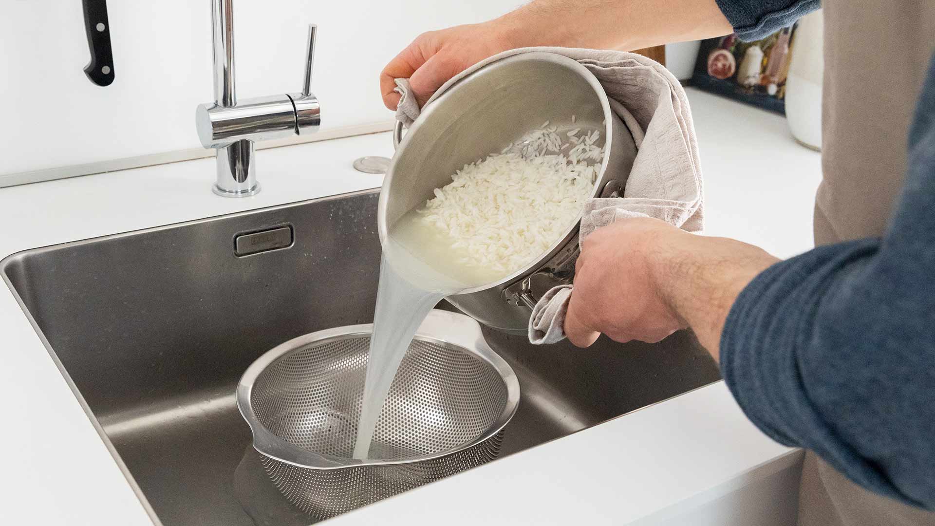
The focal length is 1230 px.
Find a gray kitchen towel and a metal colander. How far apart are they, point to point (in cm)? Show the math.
Gray kitchen towel: at (652, 163), depth ≈ 87.6 cm
Metal colander: at (410, 420), depth ≈ 111.6 cm
Difference in the image plane ≈ 28.1 cm
Depth difference = 111.6 − 87.6 = 24.0 cm
Straight-line distance = √(difference in the image plane² + depth difference²) = √(28.1² + 24.0²) = 37.0 cm
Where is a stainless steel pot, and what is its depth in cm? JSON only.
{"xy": [489, 131], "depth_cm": 103.5}
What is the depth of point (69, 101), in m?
1.16
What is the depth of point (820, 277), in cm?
66.4
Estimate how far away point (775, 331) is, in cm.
66.9
